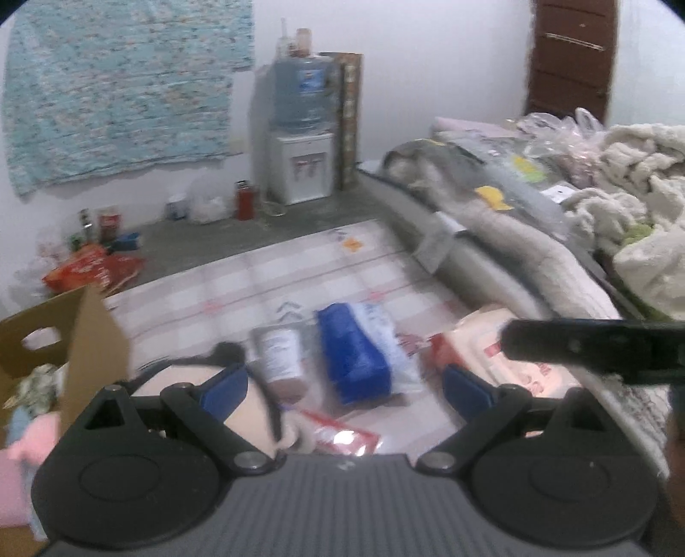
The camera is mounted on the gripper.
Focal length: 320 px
**Question:** is the point at (x=561, y=168) closer than 1 m to the camera
**Answer:** yes

**Question:** What's the as-the-crow-flies distance from the point at (x=275, y=22) to the point at (x=302, y=55)? I need it in m. Leave out the unit.
**Answer:** 0.289

**Question:** Distance from camera: which is greater, the point at (x=603, y=145) or the point at (x=302, y=55)?
**Answer:** point at (x=302, y=55)

**Question:** the depth at the point at (x=491, y=274)? I need it in m. Leave out the unit.
**Answer:** 0.397

**Question:** closest to cam between the point at (x=518, y=300) and the point at (x=553, y=76)?
**Answer:** point at (x=518, y=300)

**Question:** How far is the point at (x=275, y=22) from me, looking through this camera? I need it in m. Leave out the unit.
**Answer:** 1.149

